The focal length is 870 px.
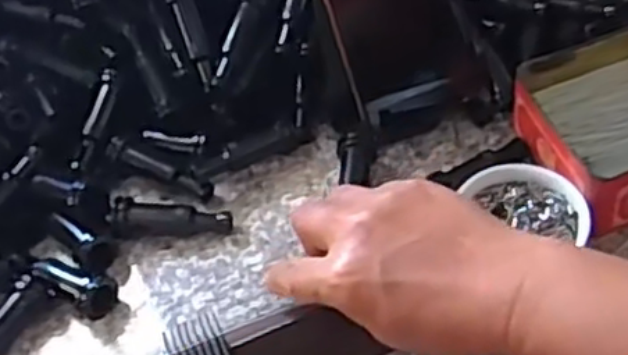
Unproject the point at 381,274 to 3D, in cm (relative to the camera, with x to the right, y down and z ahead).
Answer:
(2.9, 4.2, 37.7)

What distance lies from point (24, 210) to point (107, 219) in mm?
48

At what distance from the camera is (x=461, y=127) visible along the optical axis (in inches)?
21.70

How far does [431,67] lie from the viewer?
0.770 m

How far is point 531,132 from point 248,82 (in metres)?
0.174

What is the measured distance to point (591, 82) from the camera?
0.551 metres

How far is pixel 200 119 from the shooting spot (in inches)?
21.32

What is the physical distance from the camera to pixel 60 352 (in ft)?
1.595

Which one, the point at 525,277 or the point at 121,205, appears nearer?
the point at 525,277

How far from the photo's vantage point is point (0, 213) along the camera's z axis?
1.684ft

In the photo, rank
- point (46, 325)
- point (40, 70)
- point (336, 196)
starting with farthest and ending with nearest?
1. point (40, 70)
2. point (46, 325)
3. point (336, 196)

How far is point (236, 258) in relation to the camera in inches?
19.98

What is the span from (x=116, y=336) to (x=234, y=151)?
0.405ft

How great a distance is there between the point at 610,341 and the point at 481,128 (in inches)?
9.20

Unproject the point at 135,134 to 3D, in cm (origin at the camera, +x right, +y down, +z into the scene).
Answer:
(-10.9, -2.7, 54.9)

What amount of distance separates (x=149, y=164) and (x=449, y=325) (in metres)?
0.241

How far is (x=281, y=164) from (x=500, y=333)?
0.733 feet

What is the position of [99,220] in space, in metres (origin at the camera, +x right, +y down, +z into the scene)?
(-0.122, 0.024, 0.514)

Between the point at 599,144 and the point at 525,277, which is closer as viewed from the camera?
the point at 525,277

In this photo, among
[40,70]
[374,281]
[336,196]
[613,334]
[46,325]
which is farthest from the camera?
[40,70]

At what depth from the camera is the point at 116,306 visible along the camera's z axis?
0.500m

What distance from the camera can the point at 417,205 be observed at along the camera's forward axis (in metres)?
0.391

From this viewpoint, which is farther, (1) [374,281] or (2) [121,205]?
(2) [121,205]
